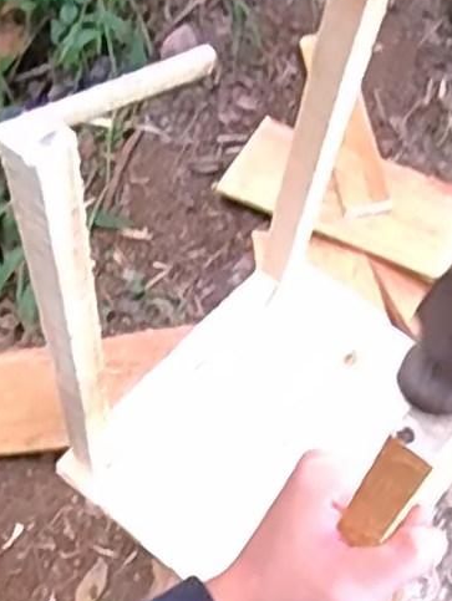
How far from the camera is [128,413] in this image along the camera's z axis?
0.60 meters

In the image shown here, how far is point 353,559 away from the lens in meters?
0.33

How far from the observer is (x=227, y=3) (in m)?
0.98

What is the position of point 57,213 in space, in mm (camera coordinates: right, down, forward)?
(-67, -33, 353)

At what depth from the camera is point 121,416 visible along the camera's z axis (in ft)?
1.97

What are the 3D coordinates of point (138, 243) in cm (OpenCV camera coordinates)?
(-8.8, -5.4, 89.2)

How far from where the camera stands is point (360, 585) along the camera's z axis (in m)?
0.33

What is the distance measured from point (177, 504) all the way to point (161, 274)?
333mm

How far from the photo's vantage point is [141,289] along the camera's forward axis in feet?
2.85

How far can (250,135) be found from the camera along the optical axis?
3.040ft

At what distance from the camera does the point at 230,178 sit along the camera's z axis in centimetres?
88.7

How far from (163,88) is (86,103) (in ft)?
0.28

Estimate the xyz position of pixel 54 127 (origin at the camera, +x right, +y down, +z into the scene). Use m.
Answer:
(-0.064, -0.062, 0.336)

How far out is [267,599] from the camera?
0.35 meters
